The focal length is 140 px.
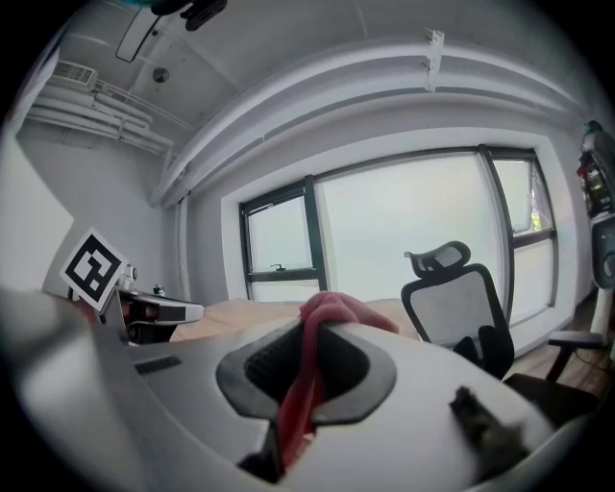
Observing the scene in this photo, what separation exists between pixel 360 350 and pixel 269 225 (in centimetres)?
160.1

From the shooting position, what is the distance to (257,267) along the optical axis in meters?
1.638

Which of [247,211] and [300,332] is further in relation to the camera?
[247,211]

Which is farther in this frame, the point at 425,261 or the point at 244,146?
the point at 244,146

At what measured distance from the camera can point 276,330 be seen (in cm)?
8.1

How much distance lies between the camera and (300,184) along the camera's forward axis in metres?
1.360

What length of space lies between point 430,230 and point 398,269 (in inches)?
16.30

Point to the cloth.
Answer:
[332,307]

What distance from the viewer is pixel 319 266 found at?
1229mm

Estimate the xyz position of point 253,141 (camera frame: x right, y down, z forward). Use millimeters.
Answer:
(-478, -864, 1016)

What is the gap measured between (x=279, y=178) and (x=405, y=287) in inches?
50.62

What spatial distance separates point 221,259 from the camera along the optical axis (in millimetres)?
1370

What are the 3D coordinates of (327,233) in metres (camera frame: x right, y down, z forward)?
(0.154, -0.108, 1.304)

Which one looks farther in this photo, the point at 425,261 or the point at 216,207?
the point at 216,207

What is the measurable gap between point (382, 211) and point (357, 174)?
0.411 meters

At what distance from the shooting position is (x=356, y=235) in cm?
120.7

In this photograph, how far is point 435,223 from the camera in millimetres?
934

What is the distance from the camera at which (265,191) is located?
4.921ft
